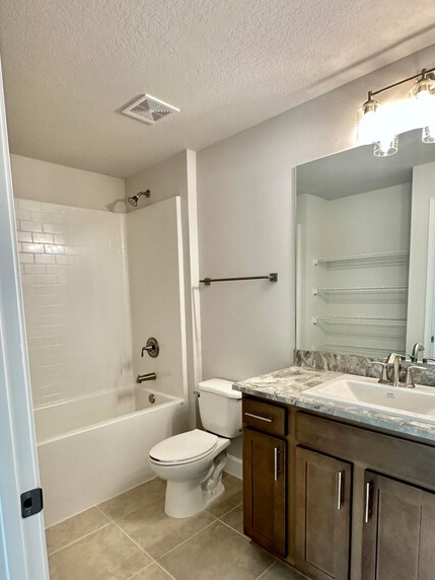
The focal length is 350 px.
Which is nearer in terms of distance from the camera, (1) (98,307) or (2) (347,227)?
(2) (347,227)

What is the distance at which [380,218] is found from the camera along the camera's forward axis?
175cm

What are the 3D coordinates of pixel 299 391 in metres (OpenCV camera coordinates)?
(0.37, 0.46, 1.49)

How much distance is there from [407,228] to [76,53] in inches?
64.0

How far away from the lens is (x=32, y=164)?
8.98ft

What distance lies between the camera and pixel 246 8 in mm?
1404

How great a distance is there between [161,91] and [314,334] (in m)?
1.49

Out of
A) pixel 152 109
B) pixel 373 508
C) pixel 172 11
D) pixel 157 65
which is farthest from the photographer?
pixel 152 109

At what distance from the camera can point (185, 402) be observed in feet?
8.60

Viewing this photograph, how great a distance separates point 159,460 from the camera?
185 cm

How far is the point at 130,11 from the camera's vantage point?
1.40 m

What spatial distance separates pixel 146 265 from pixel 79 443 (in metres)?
1.50

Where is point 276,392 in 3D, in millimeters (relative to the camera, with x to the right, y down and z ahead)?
(261, 464, 1486)

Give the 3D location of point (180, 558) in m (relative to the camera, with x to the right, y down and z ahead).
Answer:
(-0.18, 1.36, 1.60)

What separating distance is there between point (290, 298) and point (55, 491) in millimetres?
1814

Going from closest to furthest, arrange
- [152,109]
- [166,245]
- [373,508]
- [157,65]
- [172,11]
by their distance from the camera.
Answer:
1. [373,508]
2. [172,11]
3. [157,65]
4. [152,109]
5. [166,245]

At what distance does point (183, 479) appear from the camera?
6.24 ft

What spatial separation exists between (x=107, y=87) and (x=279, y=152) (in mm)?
964

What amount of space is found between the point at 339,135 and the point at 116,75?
1116 millimetres

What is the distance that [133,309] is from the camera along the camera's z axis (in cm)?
317

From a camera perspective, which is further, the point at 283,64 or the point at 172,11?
the point at 283,64

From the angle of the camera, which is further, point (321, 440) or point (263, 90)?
point (263, 90)

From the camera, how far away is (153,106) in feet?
6.63
